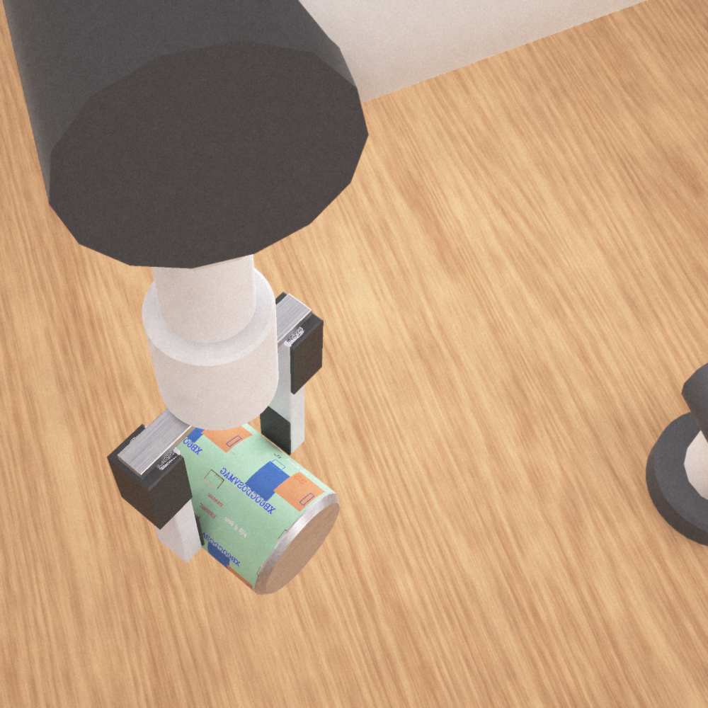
the can seen at (255, 505) camera distance	58.8cm
less depth (the point at (694, 569) vs the point at (128, 84))	The point at (128, 84)
the point at (705, 519) distance from lens	90.9cm
the point at (93, 100) depth from viewpoint	27.1cm
spatial distance the can seen at (255, 505) to the point at (128, 84)	35.4cm
the point at (314, 482) observed depth	61.0cm
dist the point at (314, 482) to the point at (687, 499)	44.4cm
